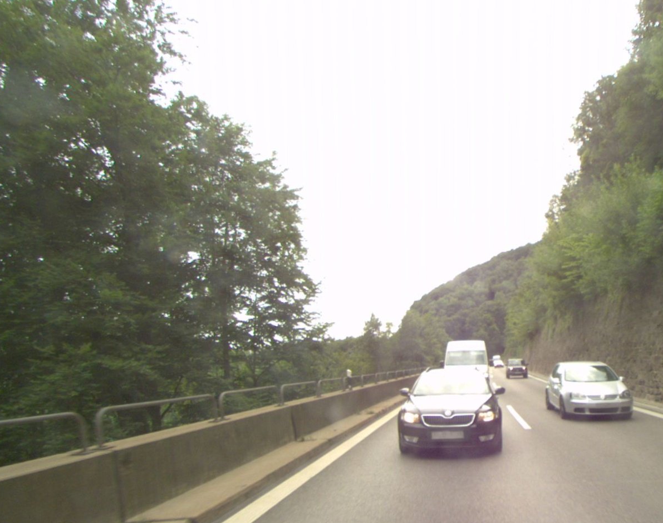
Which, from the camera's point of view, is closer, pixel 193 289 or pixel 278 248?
pixel 278 248

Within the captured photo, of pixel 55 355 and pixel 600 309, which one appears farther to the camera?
pixel 600 309

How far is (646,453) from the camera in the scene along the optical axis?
6908mm

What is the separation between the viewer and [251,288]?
1125 inches

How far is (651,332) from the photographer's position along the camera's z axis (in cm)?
1570

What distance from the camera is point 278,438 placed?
29.2 ft

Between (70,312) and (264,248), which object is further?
(264,248)

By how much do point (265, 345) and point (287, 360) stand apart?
2520mm

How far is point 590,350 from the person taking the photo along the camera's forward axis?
78.3 ft

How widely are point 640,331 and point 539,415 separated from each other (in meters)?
7.37

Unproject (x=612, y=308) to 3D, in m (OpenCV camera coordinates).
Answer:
(13.30, 1.95, 21.91)

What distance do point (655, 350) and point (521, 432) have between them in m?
8.21

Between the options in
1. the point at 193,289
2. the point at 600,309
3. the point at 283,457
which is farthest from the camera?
the point at 193,289

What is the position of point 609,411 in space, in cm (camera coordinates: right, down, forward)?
(784, 410, 1256)

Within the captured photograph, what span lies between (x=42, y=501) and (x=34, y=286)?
15.5 m

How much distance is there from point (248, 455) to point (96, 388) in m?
10.7

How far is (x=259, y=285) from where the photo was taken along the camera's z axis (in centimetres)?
2865

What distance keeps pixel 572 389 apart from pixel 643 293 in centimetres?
767

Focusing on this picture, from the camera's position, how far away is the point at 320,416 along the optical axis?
1153 cm

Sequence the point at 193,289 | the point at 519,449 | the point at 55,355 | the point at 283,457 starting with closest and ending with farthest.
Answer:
the point at 519,449 < the point at 283,457 < the point at 55,355 < the point at 193,289

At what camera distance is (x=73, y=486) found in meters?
4.72

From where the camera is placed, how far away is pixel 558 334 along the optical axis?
37356 millimetres

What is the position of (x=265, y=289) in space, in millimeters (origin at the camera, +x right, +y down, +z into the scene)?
(-3413, 1744, 31367)
